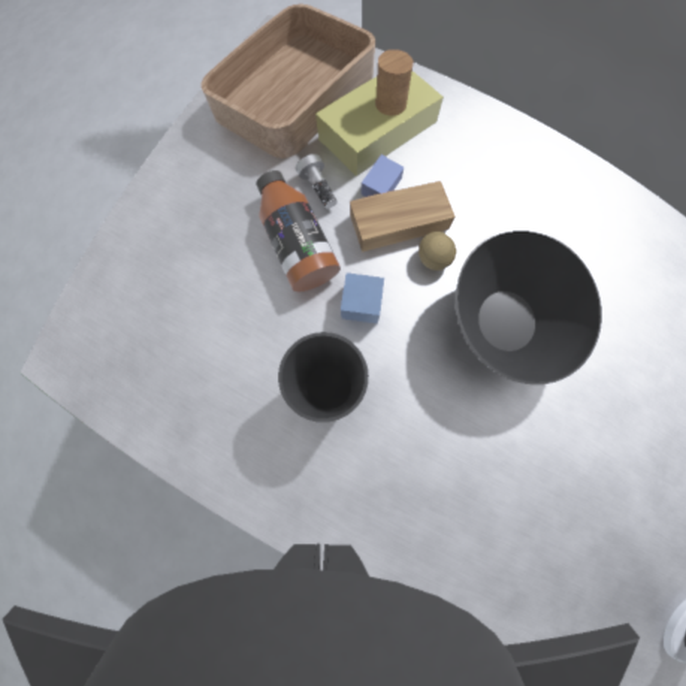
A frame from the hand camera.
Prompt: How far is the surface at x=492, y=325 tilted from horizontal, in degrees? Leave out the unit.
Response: 0

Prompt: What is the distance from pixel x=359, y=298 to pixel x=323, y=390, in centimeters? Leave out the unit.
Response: 9.7

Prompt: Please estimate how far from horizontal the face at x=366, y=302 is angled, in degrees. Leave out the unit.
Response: 0

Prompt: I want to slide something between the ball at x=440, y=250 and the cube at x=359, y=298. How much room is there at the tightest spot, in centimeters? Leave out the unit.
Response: 4.6

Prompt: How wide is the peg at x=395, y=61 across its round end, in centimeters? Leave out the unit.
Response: 3.4

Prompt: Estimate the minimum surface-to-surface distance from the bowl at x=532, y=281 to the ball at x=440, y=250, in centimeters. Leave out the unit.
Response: 2.6

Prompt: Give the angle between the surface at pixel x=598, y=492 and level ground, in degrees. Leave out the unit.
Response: 0

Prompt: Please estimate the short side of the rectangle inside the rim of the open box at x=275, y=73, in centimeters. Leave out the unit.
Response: 12.3

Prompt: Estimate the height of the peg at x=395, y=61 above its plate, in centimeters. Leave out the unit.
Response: 6.9

